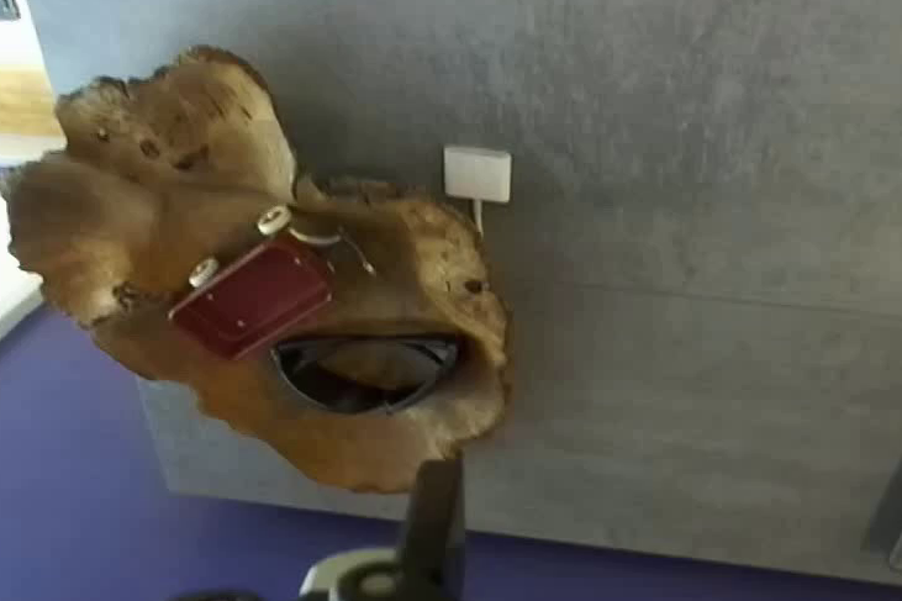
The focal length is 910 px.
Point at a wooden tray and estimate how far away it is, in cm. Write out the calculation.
Position in the image: (151, 217)
Edges: (61, 128), (493, 429)
Size in pixels = sqrt((493 - 61)^2 + (429 - 128)^2) = 527 px
Real size: about 29.4 cm
Distance = focal length * real size / size in pixels = 910 * 29.4 / 527 = 50.8 cm
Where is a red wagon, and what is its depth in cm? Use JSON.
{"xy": [254, 302], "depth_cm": 54.3}
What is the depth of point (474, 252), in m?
0.497
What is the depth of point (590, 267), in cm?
55.0
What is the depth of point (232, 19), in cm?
49.4
